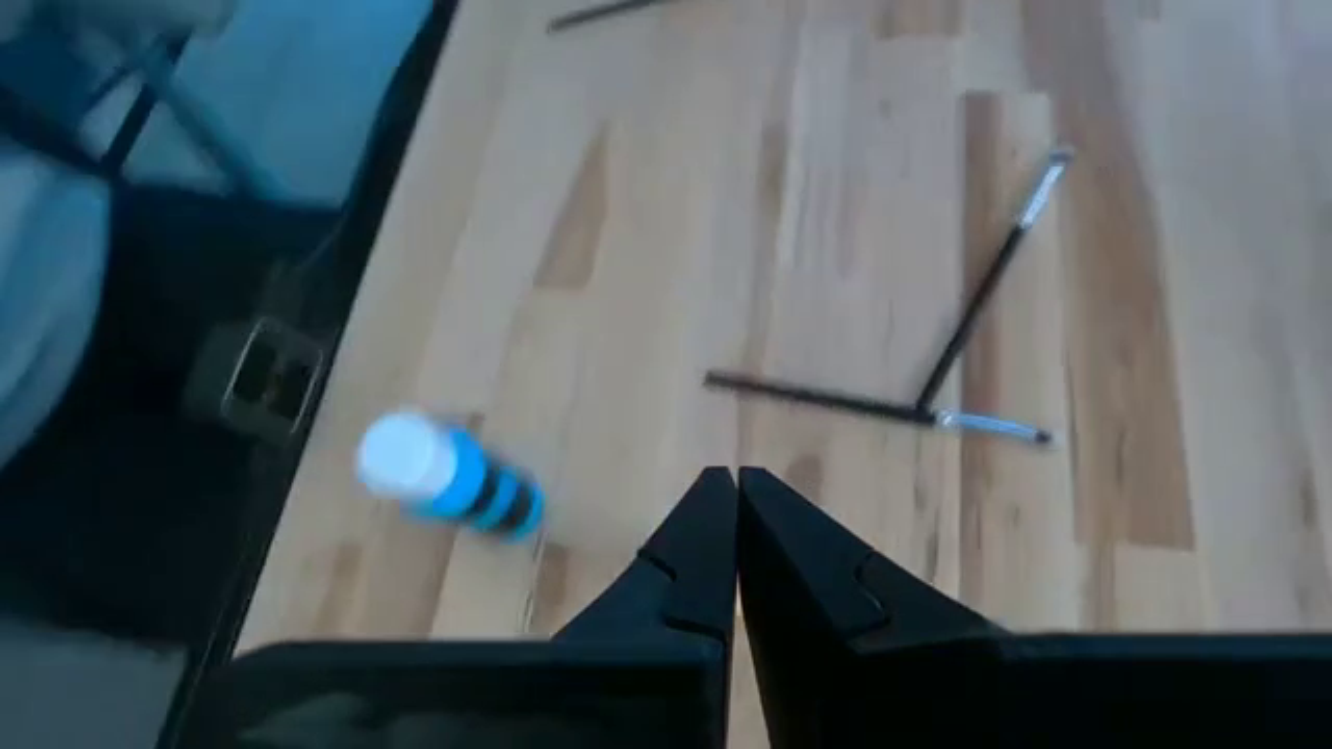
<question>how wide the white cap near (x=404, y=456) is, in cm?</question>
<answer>~3.1 cm</answer>
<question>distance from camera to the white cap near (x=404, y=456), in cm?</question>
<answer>~22.2 cm</answer>
